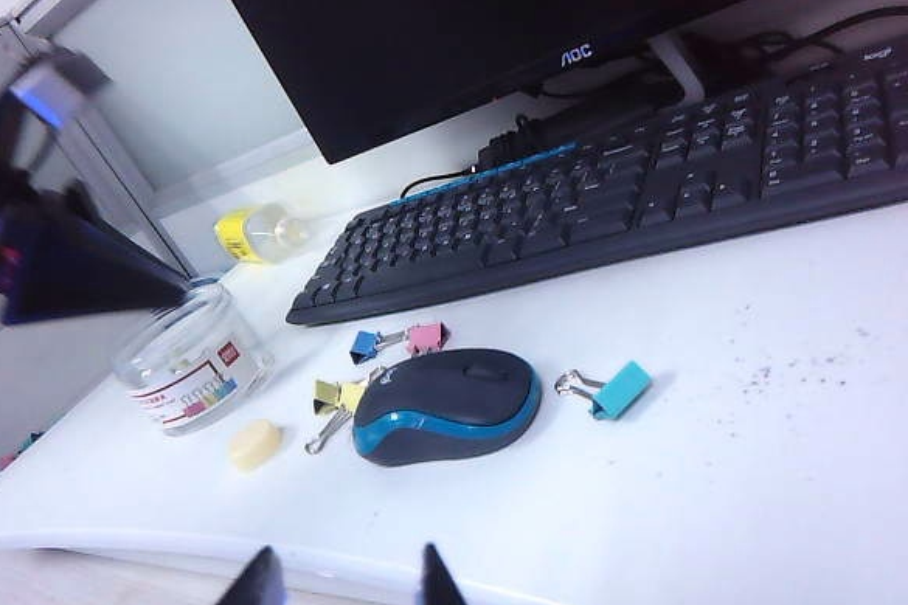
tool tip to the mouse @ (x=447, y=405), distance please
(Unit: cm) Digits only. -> 22.6
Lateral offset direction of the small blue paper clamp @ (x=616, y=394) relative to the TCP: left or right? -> right
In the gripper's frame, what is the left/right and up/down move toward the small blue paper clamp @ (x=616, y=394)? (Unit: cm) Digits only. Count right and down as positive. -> (8.7, 11.3)
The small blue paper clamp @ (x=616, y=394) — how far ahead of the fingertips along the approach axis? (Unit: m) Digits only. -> 0.166
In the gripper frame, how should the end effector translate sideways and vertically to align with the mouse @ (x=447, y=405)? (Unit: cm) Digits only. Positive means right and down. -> (1.8, 13.4)
